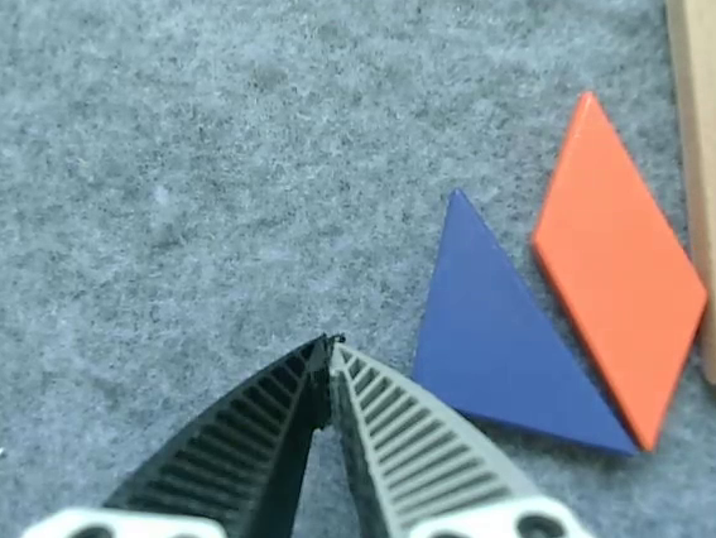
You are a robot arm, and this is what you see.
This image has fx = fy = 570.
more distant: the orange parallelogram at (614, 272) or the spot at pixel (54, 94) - The spot at pixel (54, 94).
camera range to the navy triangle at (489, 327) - 4.6 inches.
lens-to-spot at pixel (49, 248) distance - 5.6 inches.
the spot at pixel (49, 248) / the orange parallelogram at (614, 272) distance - 5.2 inches.
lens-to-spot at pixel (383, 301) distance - 5.1 inches.
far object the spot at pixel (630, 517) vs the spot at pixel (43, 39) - The spot at pixel (43, 39).
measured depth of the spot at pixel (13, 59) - 5.8 inches.
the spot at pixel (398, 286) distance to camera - 5.1 inches.
